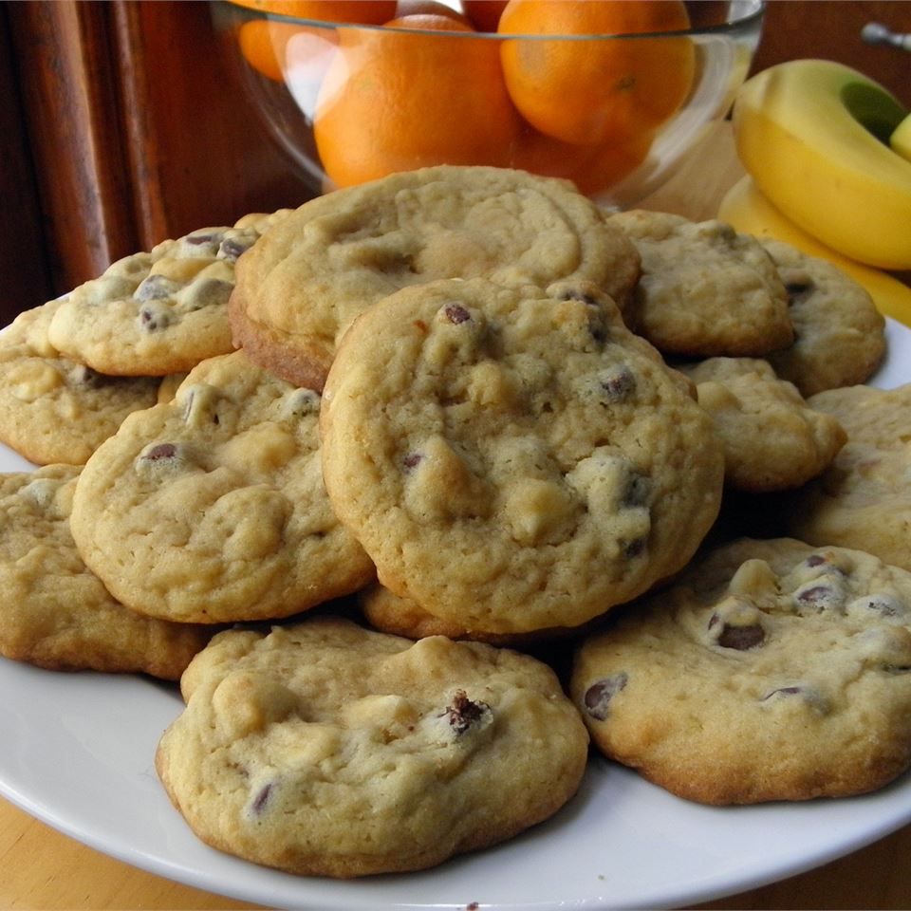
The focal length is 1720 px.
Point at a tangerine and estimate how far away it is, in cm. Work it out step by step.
Pixel: (412, 101)
Edge pixels: (315, 120), (505, 85)
Span in the image = sqrt((505 - 315)**2 + (120 - 85)**2) = 193 px
Actual span ~ 6.0 cm
Distance from the camera = focal length * actual span / span in the image = 1720 * 6.0 / 193 = 53.5 cm
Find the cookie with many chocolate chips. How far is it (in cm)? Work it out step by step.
Pixel: (364, 747)
Edge pixels: (159, 751), (585, 747)
Span in the image = sqrt((585 - 159)**2 + (751 - 747)**2) = 426 px
Actual span ~ 8.4 cm
Distance from the camera = focal length * actual span / span in the image = 1720 * 8.4 / 426 = 33.9 cm
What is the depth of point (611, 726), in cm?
35.3
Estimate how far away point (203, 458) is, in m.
0.39
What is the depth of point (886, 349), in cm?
48.3
